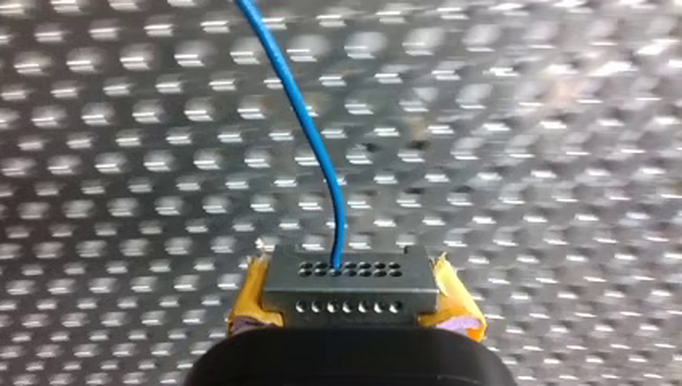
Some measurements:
The distance separating the connector seen at (346, 288) and pixel (515, 172) is roughly 10.5 cm.
The connector seen at (346, 288) and pixel (653, 317) differ in depth, and the closer of them is the connector seen at (346, 288).
The distance from the camera to pixel (605, 74) comes out to 16.9 cm.
Pixel (235, 34) and pixel (653, 317) sit about 21.5 cm from each other.
The estimated depth of pixel (515, 172) from the camera is 18.9 cm.
Pixel (258, 319) has a depth from the camera of 11.4 cm.
